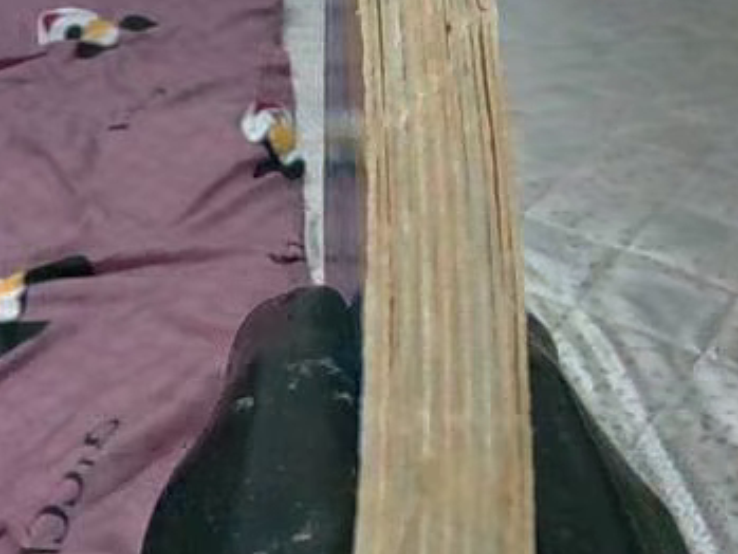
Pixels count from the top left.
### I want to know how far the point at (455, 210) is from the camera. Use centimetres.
6.8 centimetres

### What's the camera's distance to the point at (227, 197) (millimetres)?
712 millimetres

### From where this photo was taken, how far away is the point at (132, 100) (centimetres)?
83.0 centimetres

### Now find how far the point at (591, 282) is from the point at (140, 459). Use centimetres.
37.2 centimetres

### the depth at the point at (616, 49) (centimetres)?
104.2 centimetres

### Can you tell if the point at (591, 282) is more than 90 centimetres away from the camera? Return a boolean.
false

